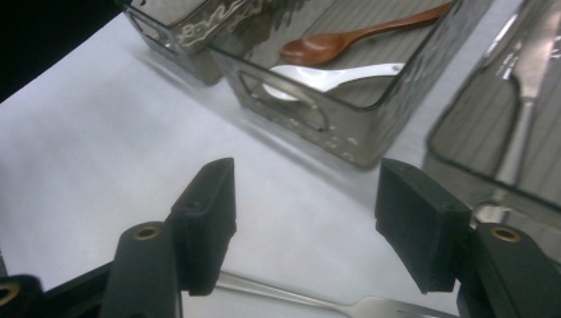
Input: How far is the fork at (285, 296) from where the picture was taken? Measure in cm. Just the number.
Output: 19.1
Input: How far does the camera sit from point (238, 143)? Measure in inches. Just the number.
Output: 10.5
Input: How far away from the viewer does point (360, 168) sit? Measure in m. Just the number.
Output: 0.223
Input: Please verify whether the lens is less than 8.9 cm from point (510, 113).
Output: no
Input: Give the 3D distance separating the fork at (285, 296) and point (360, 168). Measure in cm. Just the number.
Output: 10.7
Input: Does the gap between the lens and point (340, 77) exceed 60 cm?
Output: no
